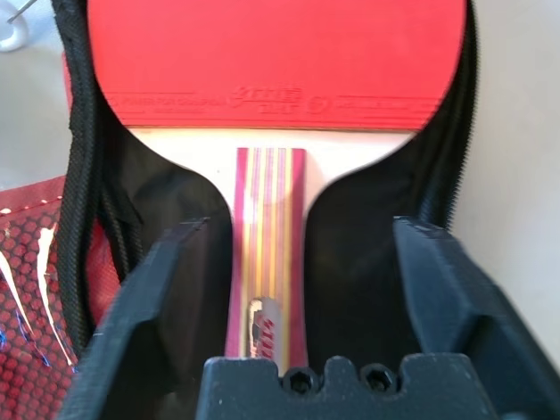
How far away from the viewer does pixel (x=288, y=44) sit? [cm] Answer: 14.8
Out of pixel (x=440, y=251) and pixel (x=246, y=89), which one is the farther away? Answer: pixel (x=246, y=89)
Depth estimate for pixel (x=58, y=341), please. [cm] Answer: 13.0
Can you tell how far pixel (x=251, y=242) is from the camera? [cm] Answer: 13.1
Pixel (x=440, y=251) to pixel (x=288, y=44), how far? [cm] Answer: 10.4
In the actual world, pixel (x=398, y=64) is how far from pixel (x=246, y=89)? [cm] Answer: 6.4
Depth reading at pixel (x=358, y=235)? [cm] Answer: 14.1
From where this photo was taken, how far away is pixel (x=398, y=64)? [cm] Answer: 14.6
